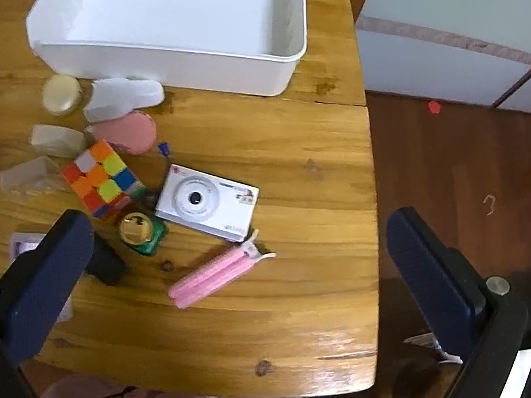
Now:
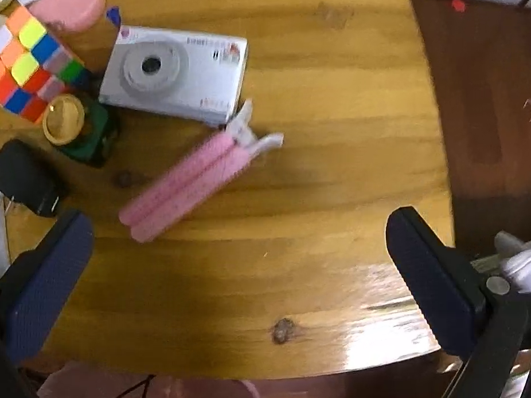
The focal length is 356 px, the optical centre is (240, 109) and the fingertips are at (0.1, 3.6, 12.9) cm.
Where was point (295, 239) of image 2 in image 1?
[275, 312]
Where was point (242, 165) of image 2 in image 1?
[248, 268]
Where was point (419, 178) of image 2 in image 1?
[362, 281]
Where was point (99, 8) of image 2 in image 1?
[152, 140]
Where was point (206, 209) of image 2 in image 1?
[220, 291]
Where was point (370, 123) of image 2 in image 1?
[335, 245]
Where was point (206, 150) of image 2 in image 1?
[227, 257]
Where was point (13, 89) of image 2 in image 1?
[101, 204]
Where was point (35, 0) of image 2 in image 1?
[101, 121]
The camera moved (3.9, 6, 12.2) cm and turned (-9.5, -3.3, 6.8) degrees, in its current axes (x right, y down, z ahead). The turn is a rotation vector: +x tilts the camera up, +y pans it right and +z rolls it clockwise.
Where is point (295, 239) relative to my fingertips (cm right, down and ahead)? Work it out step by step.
Match in image 1: (275, 312)
Lens distortion: too large to triangulate
Estimated depth ≈ 20.1 cm
Right of the camera ≈ 3.3 cm
Down from the camera ≈ 7.7 cm
Offset = (right, down, depth) - fingertips = (3.3, 7.7, 20.1) - (0.1, 3.6, 12.9) = (3.2, 4.1, 7.2) cm
Is that point where the fingertips would close? no
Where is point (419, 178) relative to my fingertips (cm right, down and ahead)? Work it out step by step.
Match in image 1: (362, 281)
Lens distortion: too large to triangulate
Estimated depth ≈ 20.6 cm
Right of the camera ≈ 11.6 cm
Down from the camera ≈ 4.4 cm
Offset = (right, down, depth) - fingertips = (11.6, 4.4, 20.6) - (0.1, 3.6, 12.9) = (11.5, 0.8, 7.7) cm
Is that point where the fingertips would close? no
